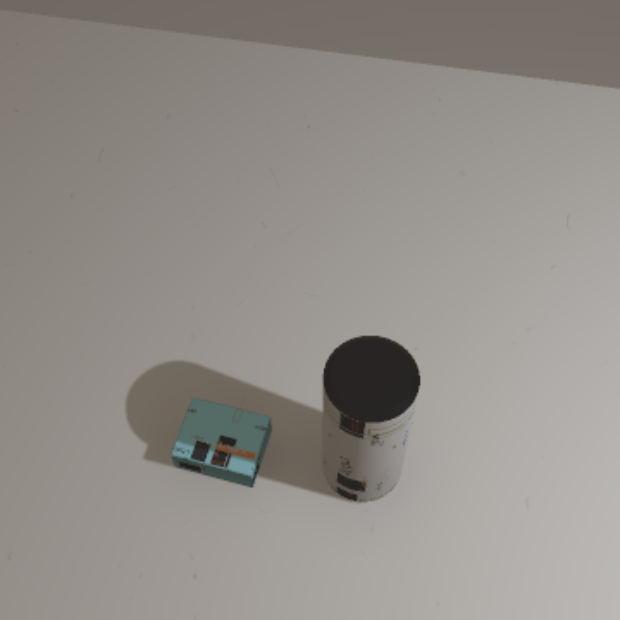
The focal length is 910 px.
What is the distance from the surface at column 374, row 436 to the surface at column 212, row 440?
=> 0.138 meters
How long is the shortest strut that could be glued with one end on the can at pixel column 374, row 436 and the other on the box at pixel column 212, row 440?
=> 0.039 meters
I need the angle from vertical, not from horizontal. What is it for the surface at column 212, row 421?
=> 90°
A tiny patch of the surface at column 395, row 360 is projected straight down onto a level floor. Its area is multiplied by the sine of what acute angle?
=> 89°
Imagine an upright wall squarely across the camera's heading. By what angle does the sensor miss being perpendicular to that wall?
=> 31°
